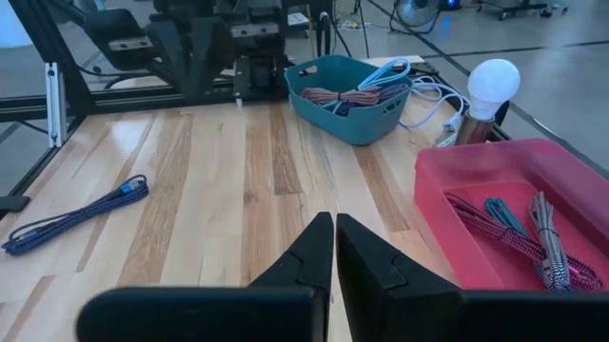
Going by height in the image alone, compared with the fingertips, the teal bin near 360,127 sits higher.
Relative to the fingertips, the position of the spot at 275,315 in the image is lower.
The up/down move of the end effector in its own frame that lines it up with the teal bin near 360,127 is 0.049 m down.
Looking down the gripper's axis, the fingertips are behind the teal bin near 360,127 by 0.383 m.
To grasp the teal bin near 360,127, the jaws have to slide right.
